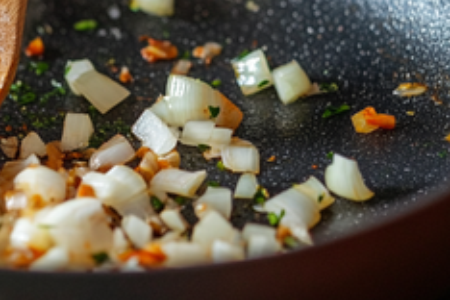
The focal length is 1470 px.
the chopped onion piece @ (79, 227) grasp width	1.8 cm
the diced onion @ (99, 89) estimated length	1.8 cm
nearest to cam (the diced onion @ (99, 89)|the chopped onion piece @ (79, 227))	the chopped onion piece
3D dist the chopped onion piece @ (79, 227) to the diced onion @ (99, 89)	8.9 cm
